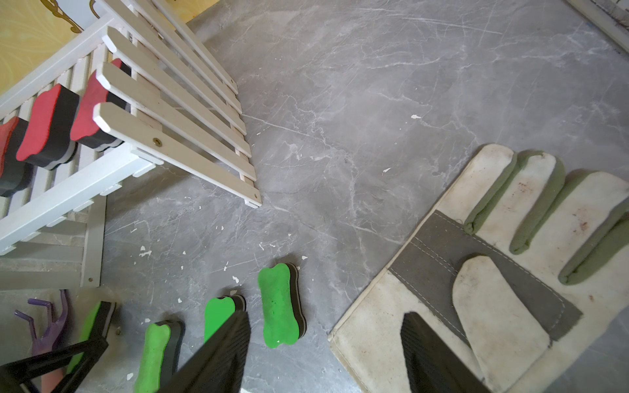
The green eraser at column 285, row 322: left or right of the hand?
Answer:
Left
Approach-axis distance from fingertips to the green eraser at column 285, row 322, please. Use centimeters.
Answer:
8.0cm
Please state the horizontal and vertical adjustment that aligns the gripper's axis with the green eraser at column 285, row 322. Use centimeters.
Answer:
Left by 3.6cm; down by 11.0cm
